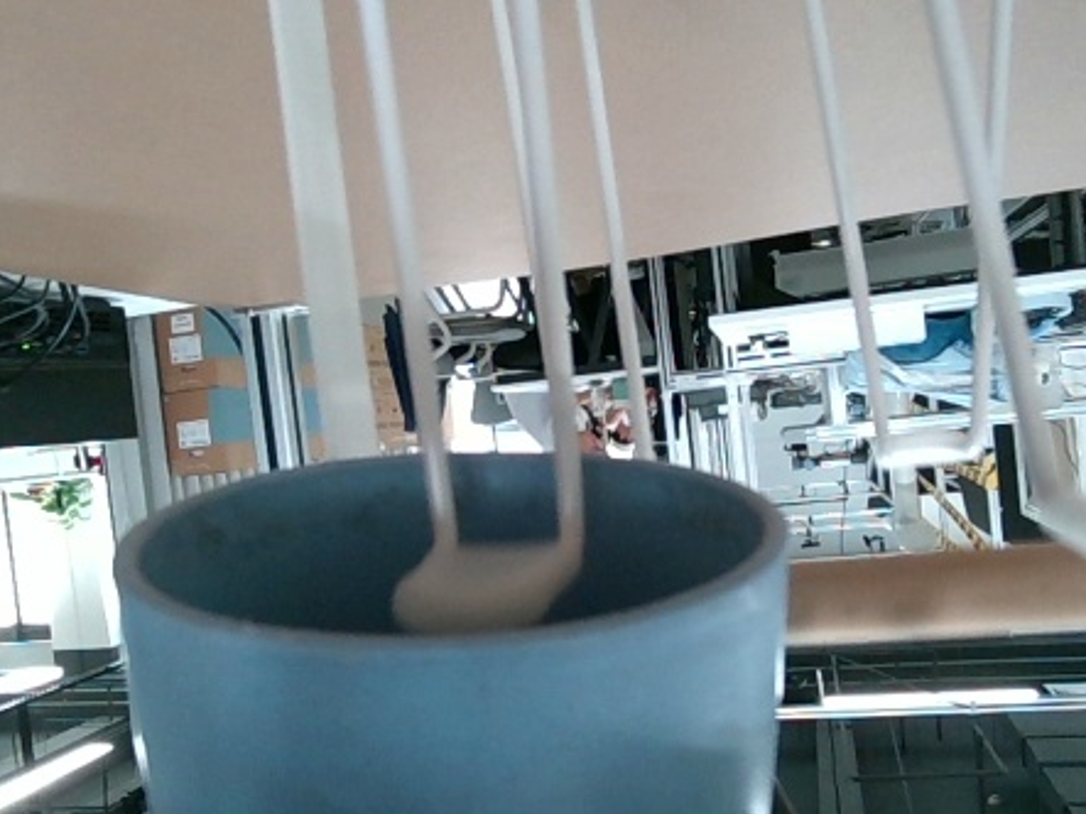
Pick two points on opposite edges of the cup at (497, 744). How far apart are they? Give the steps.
Real size ≈ 6.3 cm
Endpoints: (138, 744), (775, 744)
Apparent size = 775 - 138 = 637 px
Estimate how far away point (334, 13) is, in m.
0.306
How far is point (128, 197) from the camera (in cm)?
48.6
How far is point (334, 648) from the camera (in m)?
0.076
